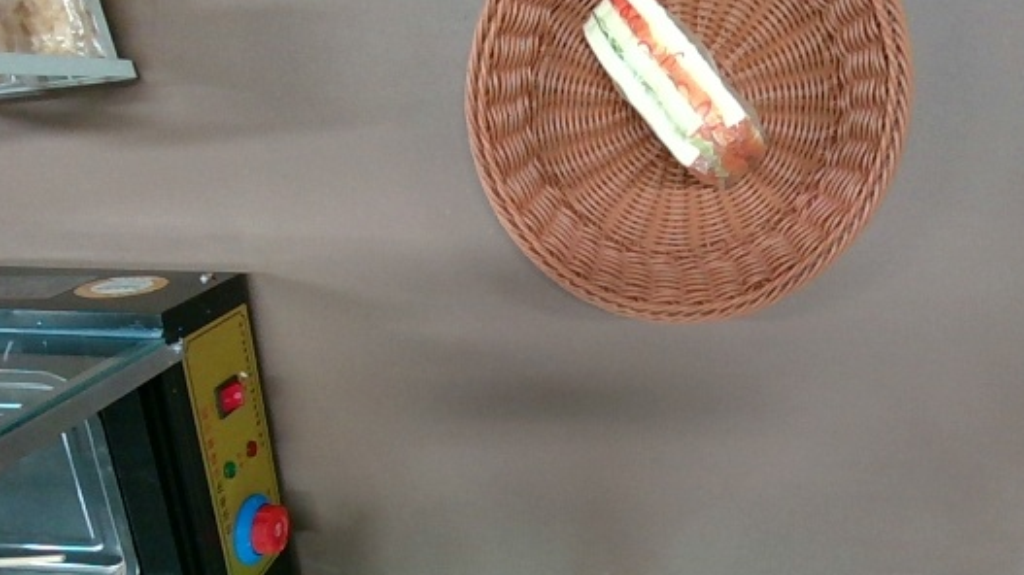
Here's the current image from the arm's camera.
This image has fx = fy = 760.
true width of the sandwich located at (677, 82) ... 0.05 m
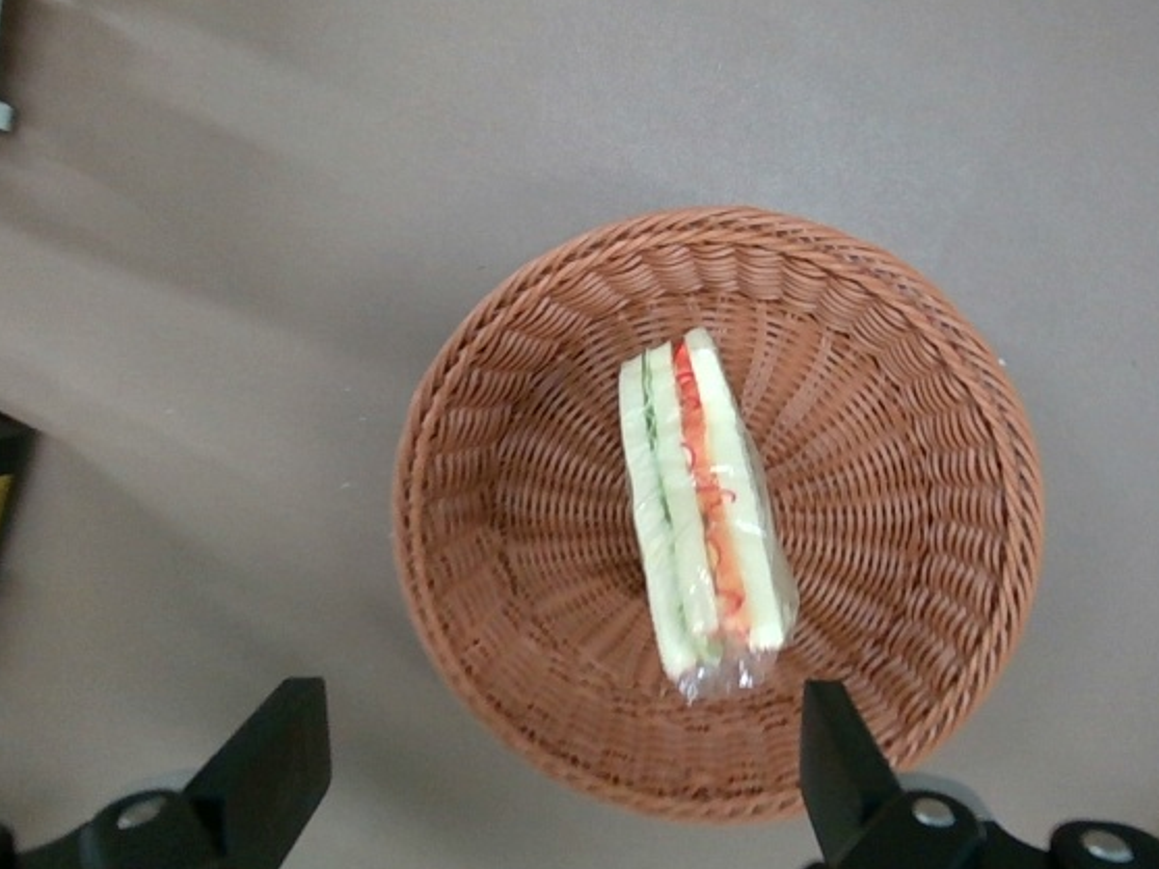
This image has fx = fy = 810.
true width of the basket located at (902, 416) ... 0.29 m
